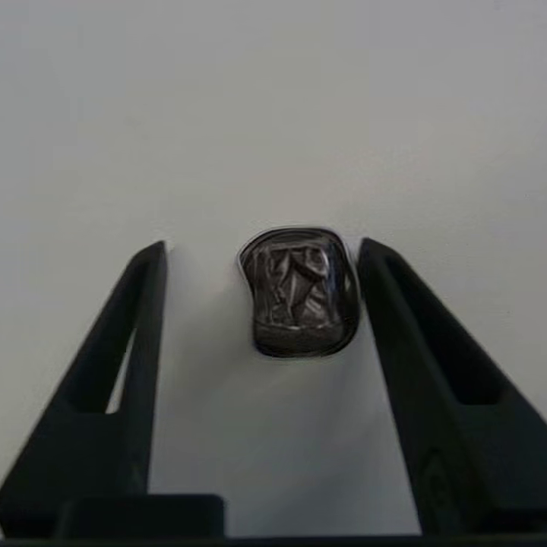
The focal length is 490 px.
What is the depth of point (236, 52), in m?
0.145
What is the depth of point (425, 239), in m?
0.135
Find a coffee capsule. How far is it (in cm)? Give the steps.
Position in the image: (300, 292)
Edges: (251, 301), (355, 284)
Span in pixels = √((355 − 251)² + (301 − 284)²) = 105 px
True span ≈ 2.7 cm
Depth = focal length × true span ÷ span in pixels = 490 × 2.7 ÷ 105 = 12.6 cm
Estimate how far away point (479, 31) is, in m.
0.141
